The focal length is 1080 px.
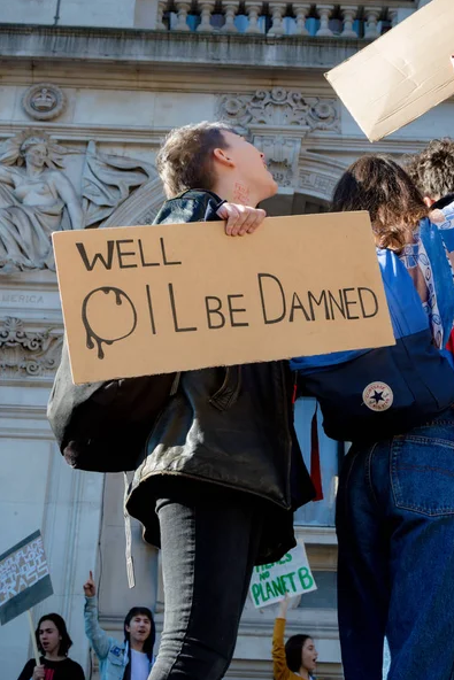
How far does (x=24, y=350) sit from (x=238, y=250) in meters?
6.37

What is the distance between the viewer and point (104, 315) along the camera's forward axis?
2697 mm

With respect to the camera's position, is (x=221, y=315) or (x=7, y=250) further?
(x=7, y=250)

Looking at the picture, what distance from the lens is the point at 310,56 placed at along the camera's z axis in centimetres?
1002

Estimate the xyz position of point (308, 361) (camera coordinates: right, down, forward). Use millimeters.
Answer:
(219, 57, 2890)

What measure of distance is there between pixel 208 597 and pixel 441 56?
86.9 inches

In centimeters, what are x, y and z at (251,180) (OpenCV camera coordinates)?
(7, -49, 329)

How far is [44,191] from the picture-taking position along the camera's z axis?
9541mm

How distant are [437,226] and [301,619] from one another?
577 centimetres

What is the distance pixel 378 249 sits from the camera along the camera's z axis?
3102 mm

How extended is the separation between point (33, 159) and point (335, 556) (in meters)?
4.38

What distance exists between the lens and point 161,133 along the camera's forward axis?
9.85m

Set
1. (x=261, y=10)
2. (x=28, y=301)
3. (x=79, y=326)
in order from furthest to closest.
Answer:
(x=261, y=10) > (x=28, y=301) > (x=79, y=326)

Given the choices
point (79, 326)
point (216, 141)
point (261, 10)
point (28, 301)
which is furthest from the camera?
point (261, 10)

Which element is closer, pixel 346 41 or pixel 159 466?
pixel 159 466

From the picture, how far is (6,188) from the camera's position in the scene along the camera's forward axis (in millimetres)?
9565

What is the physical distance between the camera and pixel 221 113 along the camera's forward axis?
32.6ft

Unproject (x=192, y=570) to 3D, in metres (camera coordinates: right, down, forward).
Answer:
(-0.08, 0.56, 2.62)

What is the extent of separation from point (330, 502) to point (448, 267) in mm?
6673

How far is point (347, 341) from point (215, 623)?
30.7 inches

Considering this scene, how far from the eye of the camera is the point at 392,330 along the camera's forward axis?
2.79m

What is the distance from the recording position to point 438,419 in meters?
2.84

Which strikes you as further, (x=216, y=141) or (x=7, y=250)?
(x=7, y=250)
